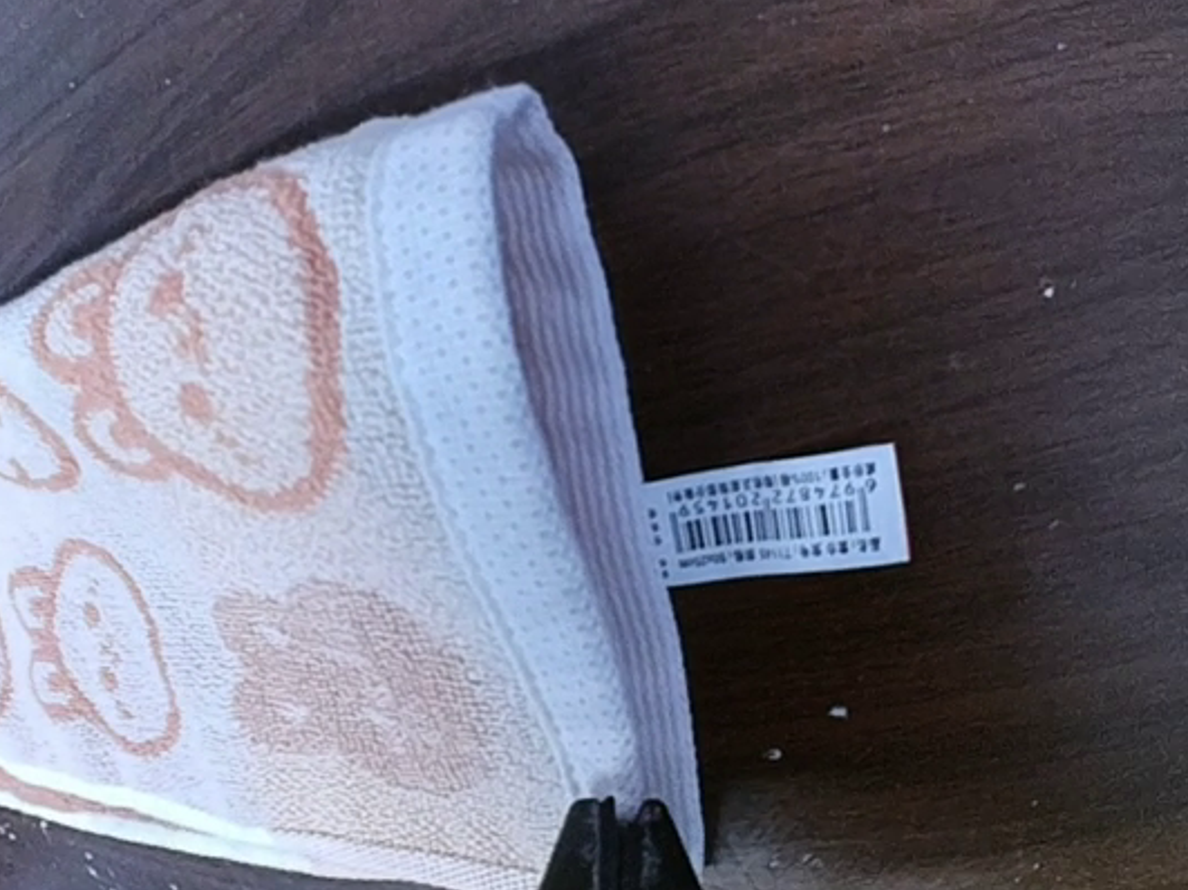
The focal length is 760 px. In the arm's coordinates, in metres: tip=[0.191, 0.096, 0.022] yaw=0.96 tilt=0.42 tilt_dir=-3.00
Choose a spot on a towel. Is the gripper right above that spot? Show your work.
Towel: pixel (271, 575)
Where the gripper would land: (651, 772)
Gap right in the picture ≈ -0.057 m
Gap up in the picture ≈ 0.031 m
Picture right, in the arm's axes = (cos(yaw), sin(yaw)) = (cos(0.96), sin(0.96)) = (0.574, 0.819)
Picture up, in the arm's axes = (-sin(yaw), cos(yaw)) = (-0.819, 0.574)
Move = gap right × picture right + gap up × picture up = -0.057 × (0.574, 0.819) + 0.031 × (-0.819, 0.574) = (-0.058, -0.029) m
New position = tip + move = (0.191, 0.096) + (-0.058, -0.029) = (0.133, 0.067) m
Length of the move = √((-0.058)² + (-0.029)²) = 0.065 m
Lined up (within 0.02 m)? 0.065 ≥ 0.02, so no
